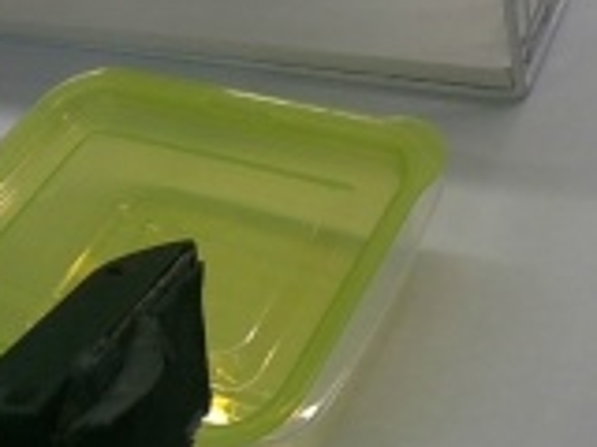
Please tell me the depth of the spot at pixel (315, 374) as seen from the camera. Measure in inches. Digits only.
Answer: 7.9
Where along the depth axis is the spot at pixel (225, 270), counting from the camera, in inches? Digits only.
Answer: 11.6
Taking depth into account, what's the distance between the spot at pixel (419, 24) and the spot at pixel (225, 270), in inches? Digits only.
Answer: 5.0
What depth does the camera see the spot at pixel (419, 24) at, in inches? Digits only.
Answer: 12.8
